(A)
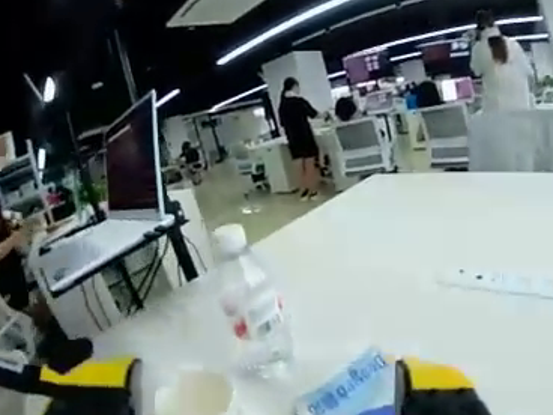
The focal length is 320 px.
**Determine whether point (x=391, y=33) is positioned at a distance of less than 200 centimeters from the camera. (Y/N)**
N

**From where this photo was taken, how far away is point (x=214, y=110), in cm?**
545.3 centimeters

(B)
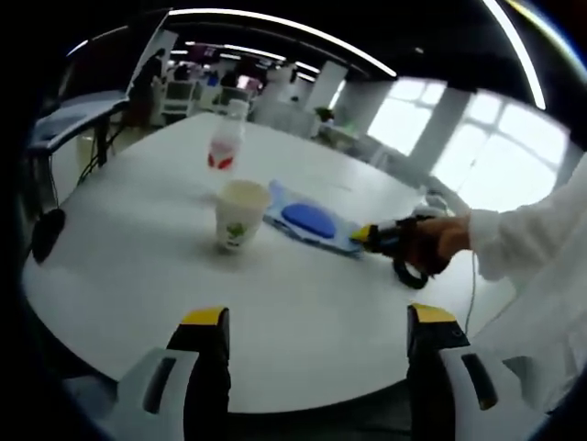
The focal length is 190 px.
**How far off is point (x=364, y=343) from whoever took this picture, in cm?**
21.8 centimeters

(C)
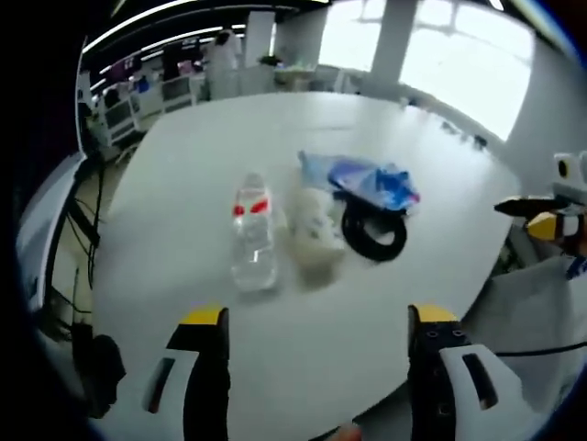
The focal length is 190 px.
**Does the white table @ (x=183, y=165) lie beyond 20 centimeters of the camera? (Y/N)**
Y

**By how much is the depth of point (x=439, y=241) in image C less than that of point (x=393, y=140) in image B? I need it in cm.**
312.4 centimeters

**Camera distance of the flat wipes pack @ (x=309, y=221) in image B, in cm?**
37.1 centimeters

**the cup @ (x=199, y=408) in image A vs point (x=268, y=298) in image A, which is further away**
Point (x=268, y=298) in image A

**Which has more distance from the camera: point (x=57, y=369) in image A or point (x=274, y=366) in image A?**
Point (x=57, y=369) in image A

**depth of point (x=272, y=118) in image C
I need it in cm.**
56.5 centimeters

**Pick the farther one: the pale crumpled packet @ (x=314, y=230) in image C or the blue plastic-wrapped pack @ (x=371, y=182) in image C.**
The blue plastic-wrapped pack

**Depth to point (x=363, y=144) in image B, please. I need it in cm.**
302.5 centimeters

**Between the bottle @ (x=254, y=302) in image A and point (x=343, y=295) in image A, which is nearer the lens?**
The bottle @ (x=254, y=302) in image A

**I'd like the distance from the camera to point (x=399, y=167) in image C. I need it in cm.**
43.9 centimeters

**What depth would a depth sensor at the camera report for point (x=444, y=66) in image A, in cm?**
262.7 centimeters

